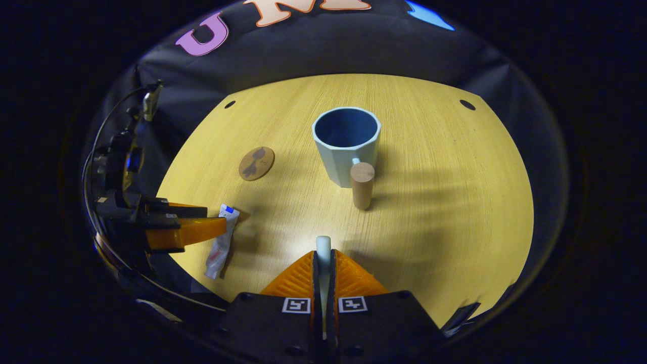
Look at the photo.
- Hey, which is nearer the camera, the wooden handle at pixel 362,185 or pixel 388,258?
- The wooden handle at pixel 362,185 sits closer.
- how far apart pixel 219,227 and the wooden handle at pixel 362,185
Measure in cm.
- The distance is about 20.7 centimeters.
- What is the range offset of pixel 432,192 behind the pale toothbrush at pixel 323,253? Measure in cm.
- My estimate is 7.4 centimeters.
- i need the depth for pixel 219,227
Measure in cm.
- That's 19.3 centimeters.
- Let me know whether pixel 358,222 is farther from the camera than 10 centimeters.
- yes
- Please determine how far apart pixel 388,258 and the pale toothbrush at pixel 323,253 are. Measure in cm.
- Roughly 10.5 centimeters.
